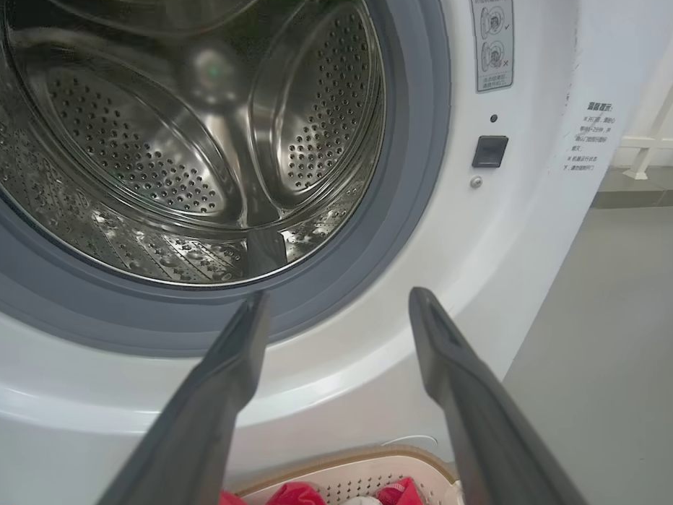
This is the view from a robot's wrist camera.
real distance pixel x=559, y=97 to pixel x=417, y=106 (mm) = 94
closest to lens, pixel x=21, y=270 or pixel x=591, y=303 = pixel x=21, y=270
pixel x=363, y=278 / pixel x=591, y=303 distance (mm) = 827
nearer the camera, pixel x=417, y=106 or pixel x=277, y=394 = pixel x=417, y=106
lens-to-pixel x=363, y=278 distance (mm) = 283
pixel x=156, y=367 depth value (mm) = 295
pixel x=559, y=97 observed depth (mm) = 214
